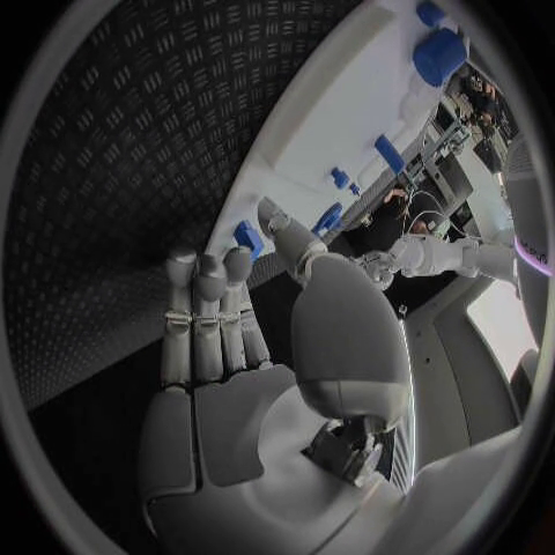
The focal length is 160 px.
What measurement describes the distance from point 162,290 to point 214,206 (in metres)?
0.085

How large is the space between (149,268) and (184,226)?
40mm

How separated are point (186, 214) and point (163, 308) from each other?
10.9cm

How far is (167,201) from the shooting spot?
7.1 centimetres

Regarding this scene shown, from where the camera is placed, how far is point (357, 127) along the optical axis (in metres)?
0.087

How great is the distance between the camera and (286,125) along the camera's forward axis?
6.7 centimetres

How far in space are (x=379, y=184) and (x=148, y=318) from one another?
25.75 inches

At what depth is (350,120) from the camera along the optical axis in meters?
0.078

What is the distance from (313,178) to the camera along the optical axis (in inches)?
4.44

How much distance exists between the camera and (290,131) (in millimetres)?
67

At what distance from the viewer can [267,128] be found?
7.1cm

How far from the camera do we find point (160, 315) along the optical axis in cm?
15.4

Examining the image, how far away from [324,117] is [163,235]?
0.112m

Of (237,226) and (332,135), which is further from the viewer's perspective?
(237,226)

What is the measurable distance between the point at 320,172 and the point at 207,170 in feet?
0.283

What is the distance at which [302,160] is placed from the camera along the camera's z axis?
8.7cm

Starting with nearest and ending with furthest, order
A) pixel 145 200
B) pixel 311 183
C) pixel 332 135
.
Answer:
pixel 145 200 → pixel 332 135 → pixel 311 183

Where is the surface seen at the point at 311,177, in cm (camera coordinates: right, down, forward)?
(3.0, -6.2, 11.0)

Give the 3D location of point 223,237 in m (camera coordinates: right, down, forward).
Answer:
(-0.041, -0.027, 0.127)

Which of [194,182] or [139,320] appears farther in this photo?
[139,320]

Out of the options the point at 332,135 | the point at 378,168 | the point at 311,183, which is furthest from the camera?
the point at 378,168

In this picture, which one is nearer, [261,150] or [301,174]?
[261,150]

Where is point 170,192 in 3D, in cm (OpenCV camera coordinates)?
(-5.5, -3.7, 6.9)
